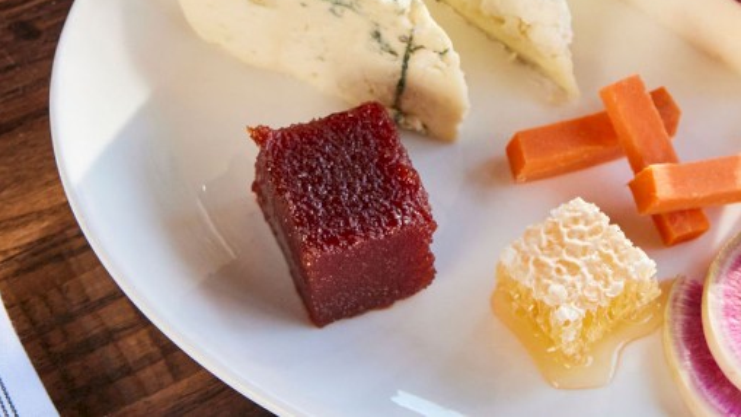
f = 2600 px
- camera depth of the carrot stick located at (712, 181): 78 cm.
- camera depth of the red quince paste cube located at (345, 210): 74 cm.
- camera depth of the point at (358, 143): 76 cm.
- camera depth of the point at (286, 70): 81 cm.
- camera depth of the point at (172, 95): 79 cm.
